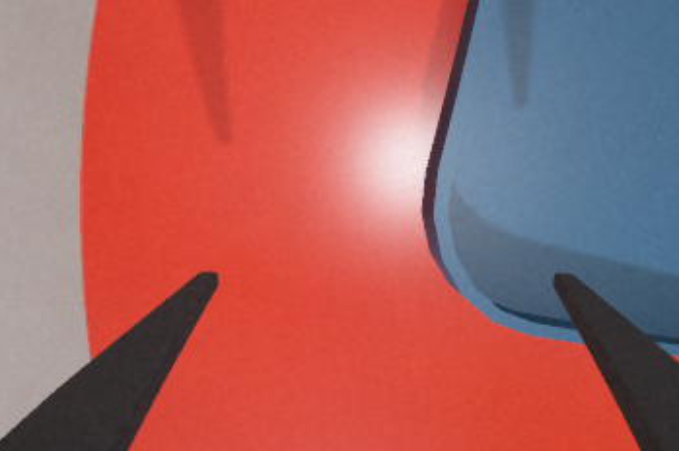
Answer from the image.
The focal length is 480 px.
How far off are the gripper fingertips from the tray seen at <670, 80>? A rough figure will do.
110 mm
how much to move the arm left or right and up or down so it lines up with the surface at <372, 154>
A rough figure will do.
Left: 4 mm, up: 19 mm
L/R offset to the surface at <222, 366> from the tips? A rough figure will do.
Left: 44 mm
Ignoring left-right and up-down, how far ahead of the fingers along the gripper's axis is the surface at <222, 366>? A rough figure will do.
9 mm
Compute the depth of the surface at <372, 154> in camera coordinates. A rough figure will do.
125 mm
